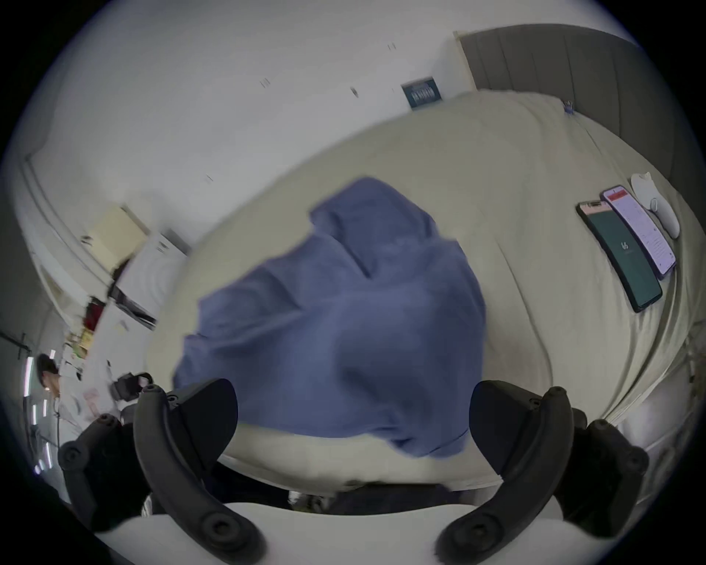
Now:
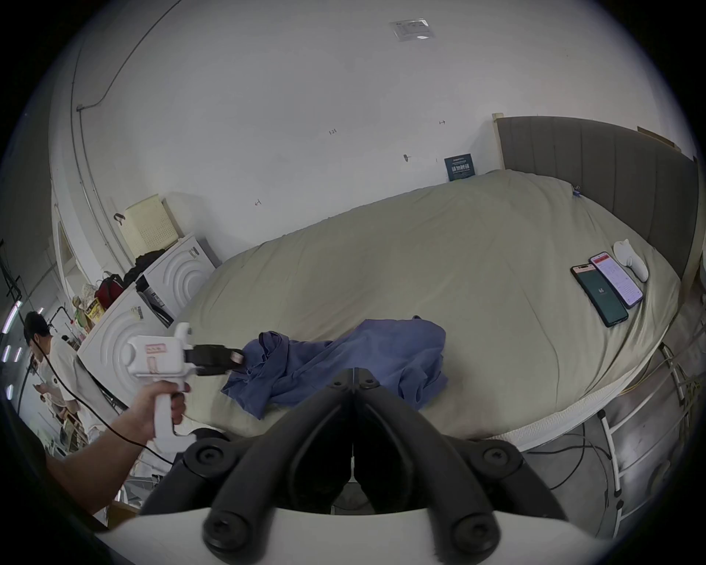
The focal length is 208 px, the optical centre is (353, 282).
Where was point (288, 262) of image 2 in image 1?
[234, 237]
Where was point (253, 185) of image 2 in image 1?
[199, 163]
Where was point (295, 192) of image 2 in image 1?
[242, 157]
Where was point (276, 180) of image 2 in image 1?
[220, 150]
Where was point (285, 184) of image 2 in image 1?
[230, 152]
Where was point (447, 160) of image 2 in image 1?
[404, 87]
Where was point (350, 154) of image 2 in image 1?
[291, 102]
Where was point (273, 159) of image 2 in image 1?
[211, 130]
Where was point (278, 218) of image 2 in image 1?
[233, 188]
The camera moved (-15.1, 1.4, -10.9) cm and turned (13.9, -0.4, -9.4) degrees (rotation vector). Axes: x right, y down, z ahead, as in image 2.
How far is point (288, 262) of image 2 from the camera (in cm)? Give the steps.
Match in image 1: (234, 237)
Lens distortion: too large to triangulate
Depth by eye ≈ 83.3 cm
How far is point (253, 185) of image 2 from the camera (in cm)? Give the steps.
Match in image 1: (199, 163)
Lens distortion: too large to triangulate
Depth by eye ≈ 117.8 cm
